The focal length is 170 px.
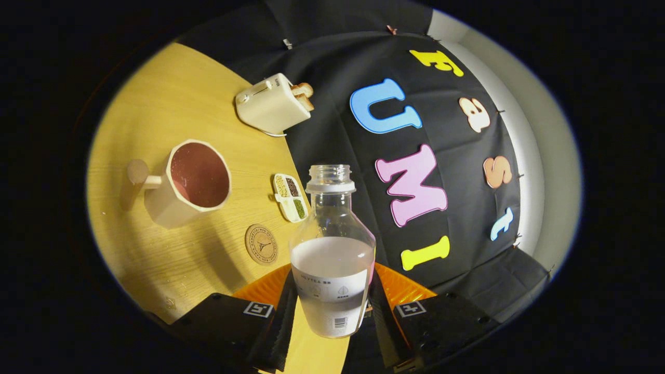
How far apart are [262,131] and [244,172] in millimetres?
233

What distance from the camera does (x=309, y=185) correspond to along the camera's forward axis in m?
0.105

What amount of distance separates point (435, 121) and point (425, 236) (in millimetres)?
653

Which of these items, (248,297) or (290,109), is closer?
(248,297)

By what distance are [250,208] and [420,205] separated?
0.693m

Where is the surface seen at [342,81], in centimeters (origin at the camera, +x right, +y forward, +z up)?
(2.6, 67.2, 63.9)

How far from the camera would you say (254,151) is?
409 mm

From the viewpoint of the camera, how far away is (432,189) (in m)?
0.703

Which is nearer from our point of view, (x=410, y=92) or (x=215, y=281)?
(x=215, y=281)

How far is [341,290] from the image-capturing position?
0.303 ft

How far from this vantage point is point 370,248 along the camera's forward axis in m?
0.104

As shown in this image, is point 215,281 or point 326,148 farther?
point 326,148

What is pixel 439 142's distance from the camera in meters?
0.671

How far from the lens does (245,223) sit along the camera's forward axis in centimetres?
26.7

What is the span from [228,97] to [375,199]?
2.352ft

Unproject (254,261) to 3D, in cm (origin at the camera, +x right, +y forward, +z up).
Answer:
(-13.8, 24.0, -12.9)

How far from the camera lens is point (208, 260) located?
0.529 ft

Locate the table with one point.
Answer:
[171,93]
